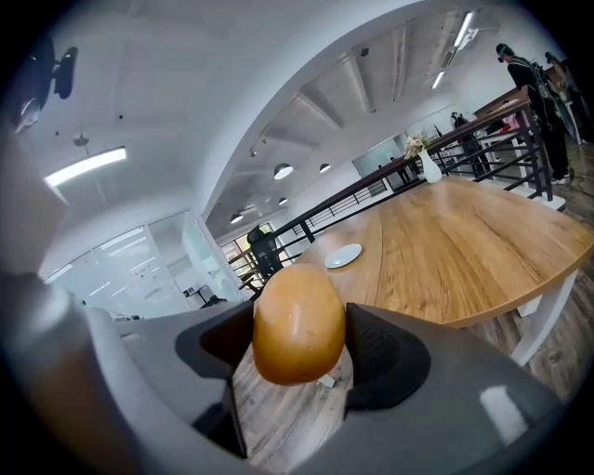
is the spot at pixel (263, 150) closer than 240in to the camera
yes
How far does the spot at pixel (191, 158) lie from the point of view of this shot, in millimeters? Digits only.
2199
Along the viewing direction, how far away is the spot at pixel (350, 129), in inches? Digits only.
188.2
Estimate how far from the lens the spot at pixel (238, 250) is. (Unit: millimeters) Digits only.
6037
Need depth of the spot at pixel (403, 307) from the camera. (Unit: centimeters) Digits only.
19.5
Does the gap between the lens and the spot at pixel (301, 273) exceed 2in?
yes
